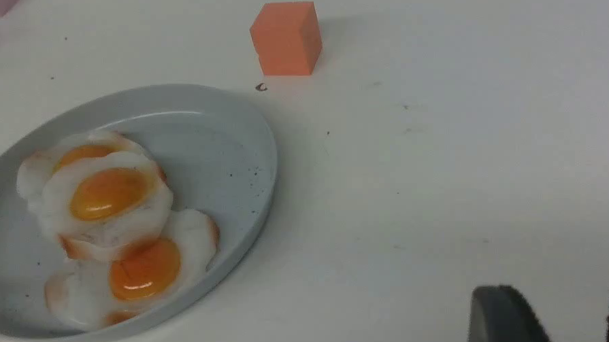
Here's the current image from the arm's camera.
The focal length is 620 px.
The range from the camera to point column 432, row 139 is 34 centimetres.
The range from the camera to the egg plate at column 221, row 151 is 37 centimetres.
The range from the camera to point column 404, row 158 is 34 centimetres.
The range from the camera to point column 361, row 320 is 27 centimetres.
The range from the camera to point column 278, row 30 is 39 centimetres.
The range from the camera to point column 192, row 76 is 44 centimetres.
